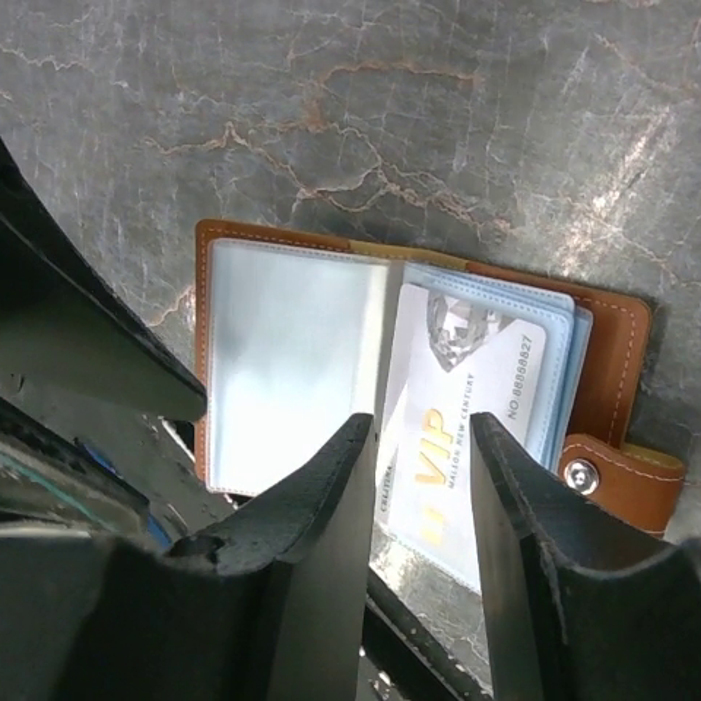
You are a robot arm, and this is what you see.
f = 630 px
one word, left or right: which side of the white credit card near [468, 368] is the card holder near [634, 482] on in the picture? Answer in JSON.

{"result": "right"}

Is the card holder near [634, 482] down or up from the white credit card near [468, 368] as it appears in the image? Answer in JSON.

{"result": "down"}

